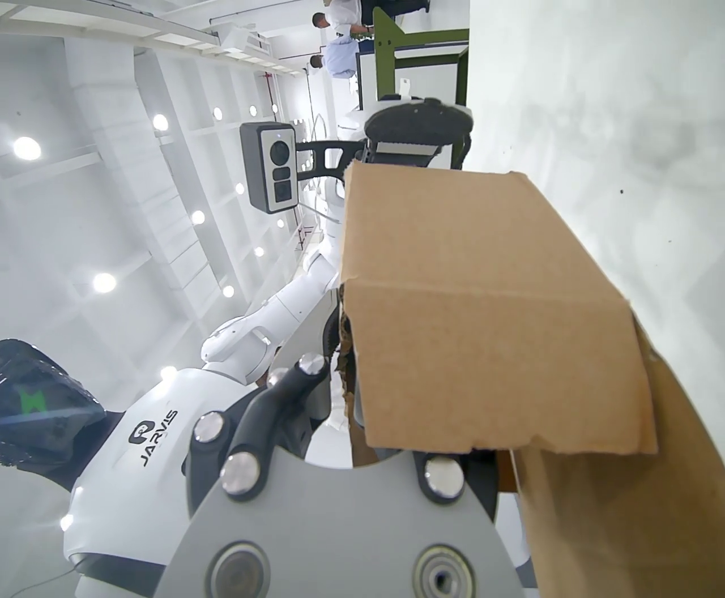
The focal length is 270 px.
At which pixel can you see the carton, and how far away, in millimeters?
[481, 317], 62 millimeters

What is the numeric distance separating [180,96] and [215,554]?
5.80 m

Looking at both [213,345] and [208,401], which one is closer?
[208,401]

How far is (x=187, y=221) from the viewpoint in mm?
4460

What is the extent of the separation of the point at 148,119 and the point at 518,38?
5.41 meters

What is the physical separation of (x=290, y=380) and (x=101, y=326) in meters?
5.03

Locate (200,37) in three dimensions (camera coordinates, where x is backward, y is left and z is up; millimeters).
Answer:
(-3618, 2368, 3688)

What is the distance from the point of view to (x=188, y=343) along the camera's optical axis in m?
4.47

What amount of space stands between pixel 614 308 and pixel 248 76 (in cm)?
737.2

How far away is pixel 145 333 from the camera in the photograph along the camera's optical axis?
13.398 ft

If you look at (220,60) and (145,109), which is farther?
(220,60)

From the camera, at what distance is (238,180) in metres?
5.36

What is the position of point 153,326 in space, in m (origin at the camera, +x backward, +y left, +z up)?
(-4.223, 3.370, -0.629)

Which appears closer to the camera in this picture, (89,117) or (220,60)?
(89,117)

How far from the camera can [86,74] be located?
9.743 ft

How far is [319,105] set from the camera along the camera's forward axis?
5.87 meters

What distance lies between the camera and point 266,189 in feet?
0.70

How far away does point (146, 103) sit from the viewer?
391.1cm
